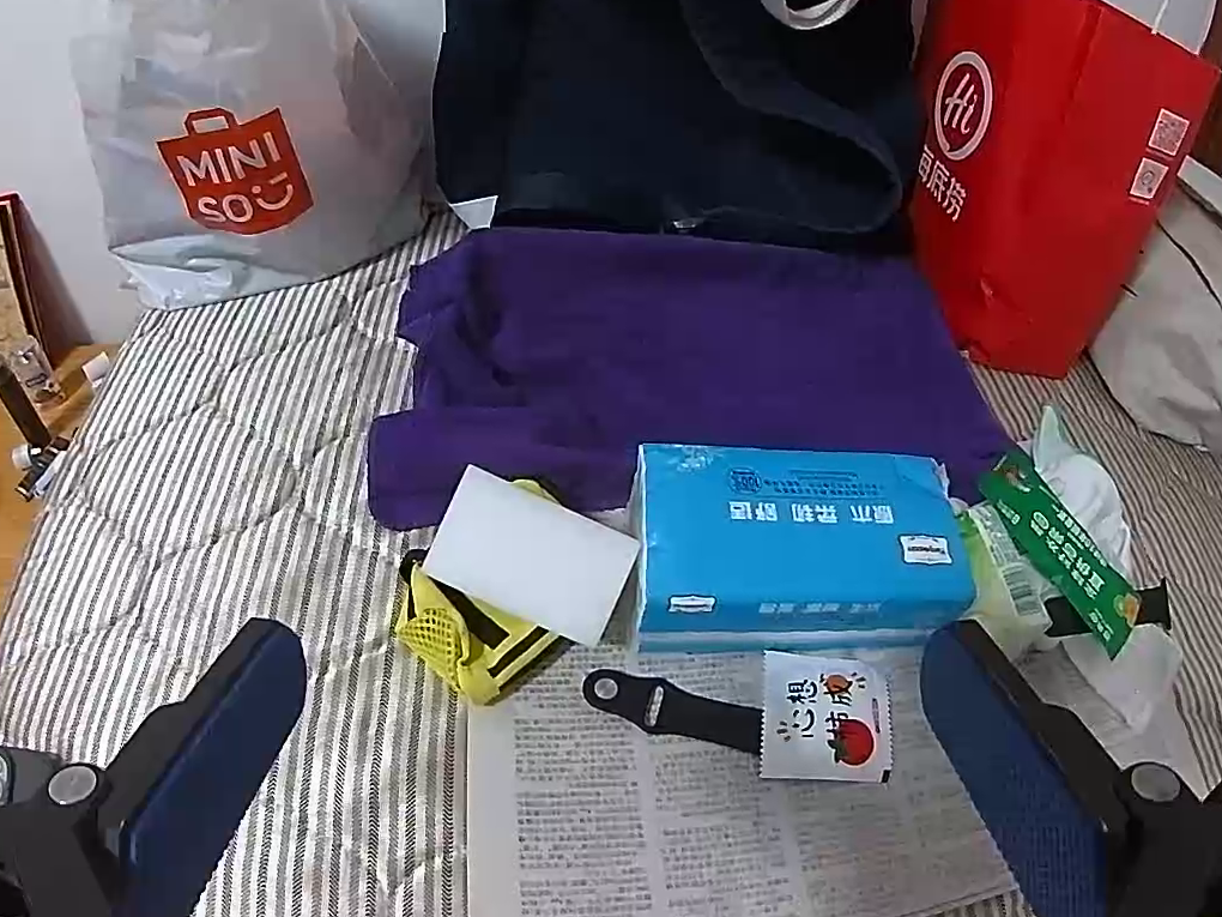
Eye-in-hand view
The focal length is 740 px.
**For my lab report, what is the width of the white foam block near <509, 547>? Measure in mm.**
around 49 millimeters

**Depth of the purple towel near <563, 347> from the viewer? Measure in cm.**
around 45.5 centimeters

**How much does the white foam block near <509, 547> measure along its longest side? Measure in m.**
around 0.079 meters

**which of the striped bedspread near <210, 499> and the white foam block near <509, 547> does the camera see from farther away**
the striped bedspread

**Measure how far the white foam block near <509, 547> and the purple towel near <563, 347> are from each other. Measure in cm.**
around 18.8 centimeters

